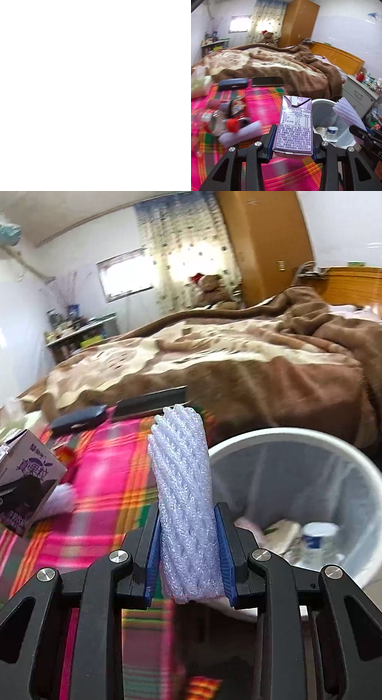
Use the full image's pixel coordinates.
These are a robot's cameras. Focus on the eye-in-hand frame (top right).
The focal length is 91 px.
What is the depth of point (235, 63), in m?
0.626
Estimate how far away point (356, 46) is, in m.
0.875
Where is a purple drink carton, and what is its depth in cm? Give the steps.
Position in the image: (295, 124)
Edges: (279, 122), (312, 127)
Span in the image = √((312 − 279)² + (127 − 122)²) = 33 px
True span ≈ 3.5 cm
Depth = focal length × true span ÷ span in the image = 91 × 3.5 ÷ 33 = 9.7 cm
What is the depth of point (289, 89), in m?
0.624
